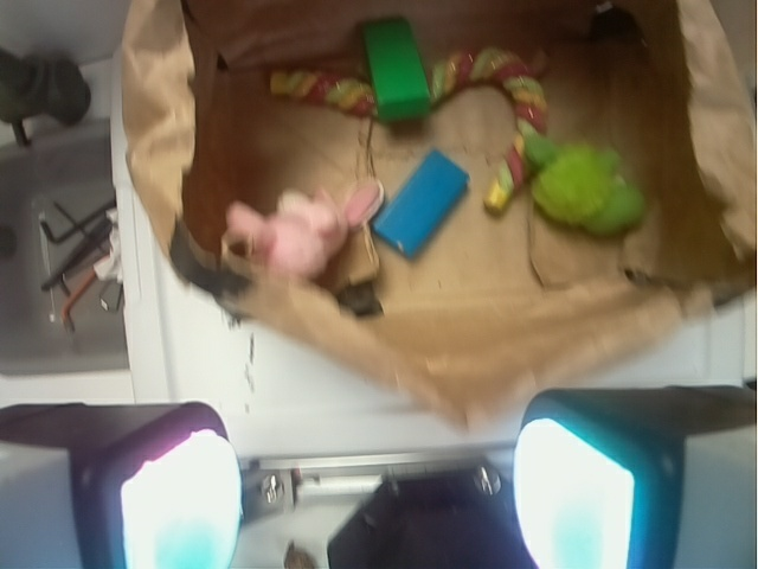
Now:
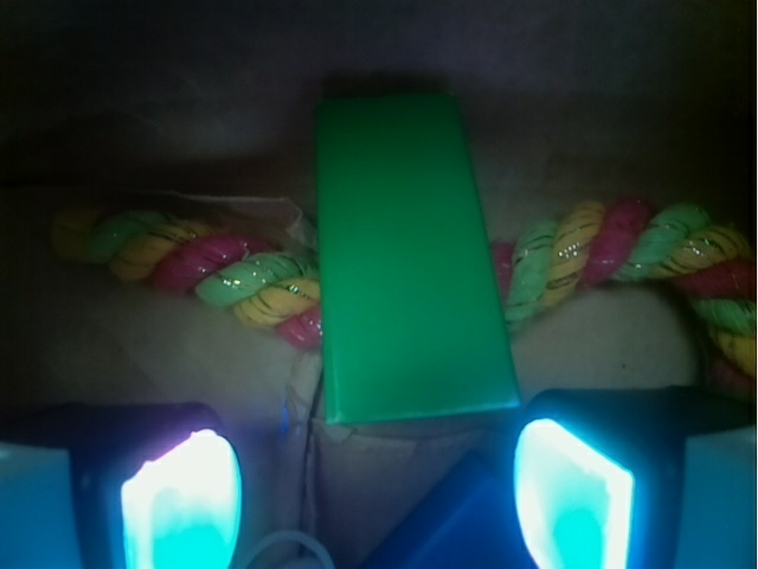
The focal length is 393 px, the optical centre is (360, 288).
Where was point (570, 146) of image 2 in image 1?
[451, 35]
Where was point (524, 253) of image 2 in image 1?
[435, 71]
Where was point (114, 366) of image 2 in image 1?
[290, 137]
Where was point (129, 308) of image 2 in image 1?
[294, 114]
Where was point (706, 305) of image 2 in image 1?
[506, 82]
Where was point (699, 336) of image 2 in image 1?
[513, 100]
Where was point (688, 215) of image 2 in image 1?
[492, 50]
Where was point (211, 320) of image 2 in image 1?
[326, 113]
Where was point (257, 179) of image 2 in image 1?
[339, 59]
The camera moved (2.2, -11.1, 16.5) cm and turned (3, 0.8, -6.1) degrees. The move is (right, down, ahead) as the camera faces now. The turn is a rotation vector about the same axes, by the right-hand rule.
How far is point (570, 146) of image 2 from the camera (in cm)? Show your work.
In image 1: (451, 35)
Lens distortion: too large to triangulate
Depth: about 9.2 cm
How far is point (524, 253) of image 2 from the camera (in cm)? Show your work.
In image 1: (435, 71)
Lens distortion: small
Without the rotation = (435, 71) rotated by (-3, -0.8, 6.1) degrees = (448, 106)
Parallax in y = 106 - 253 = -147 px
Pixels from centre = 106 - 288 = -182 px
Depth = (focal length * move down - pixels from centre * move ahead) / parallax = (393 * (-11.1) - (-182) * 16.5) / (-147) = (-4362.3 - (-3003)) / (-147) = -1359.3 / (-147) = 9.2 cm
